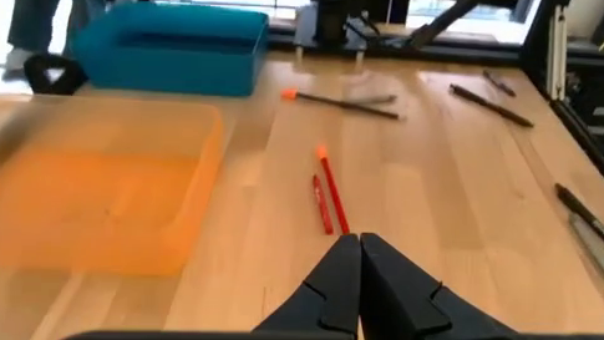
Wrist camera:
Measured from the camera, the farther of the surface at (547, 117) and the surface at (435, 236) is the surface at (547, 117).
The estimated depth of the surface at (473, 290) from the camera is 348 millimeters.
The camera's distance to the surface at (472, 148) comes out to 518 millimeters.
